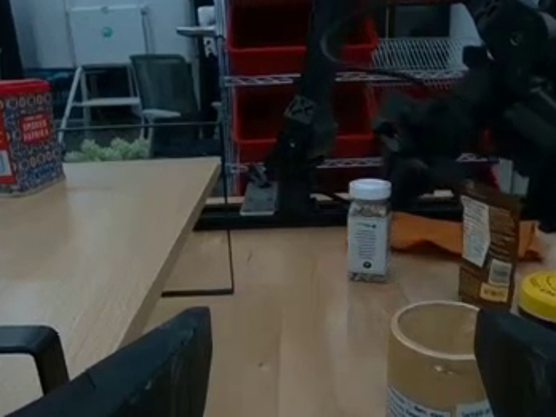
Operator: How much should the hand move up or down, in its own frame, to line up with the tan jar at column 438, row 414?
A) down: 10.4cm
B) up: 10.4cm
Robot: A)
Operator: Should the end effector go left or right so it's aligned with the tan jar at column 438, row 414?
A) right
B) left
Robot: A)
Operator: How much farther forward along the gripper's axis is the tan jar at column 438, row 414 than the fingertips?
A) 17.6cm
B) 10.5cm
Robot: B)
